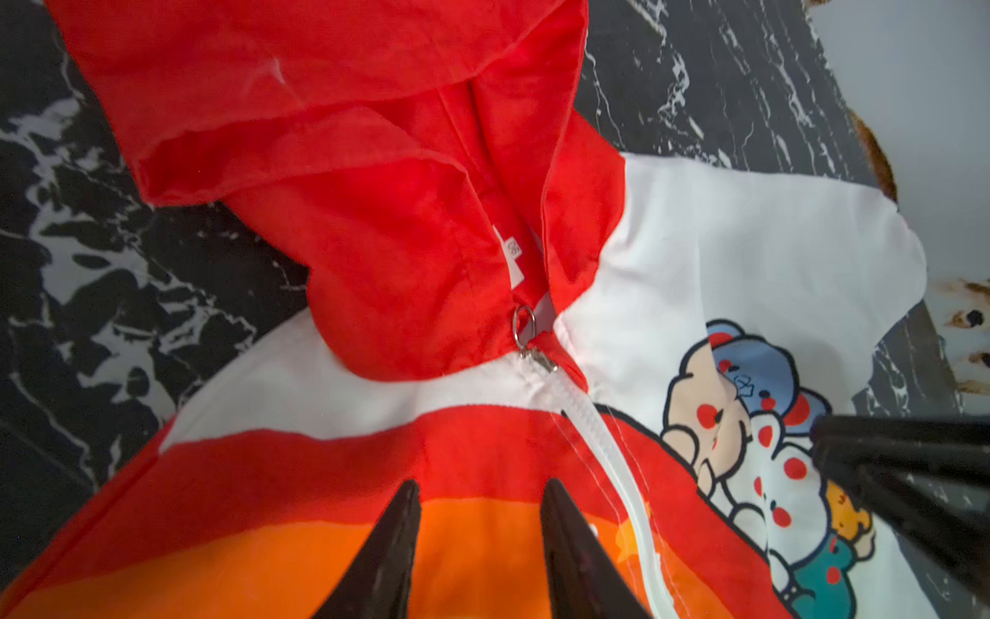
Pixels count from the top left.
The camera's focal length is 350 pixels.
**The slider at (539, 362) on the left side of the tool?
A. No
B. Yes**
A. No

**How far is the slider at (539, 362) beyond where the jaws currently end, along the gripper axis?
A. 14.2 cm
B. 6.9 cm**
B. 6.9 cm

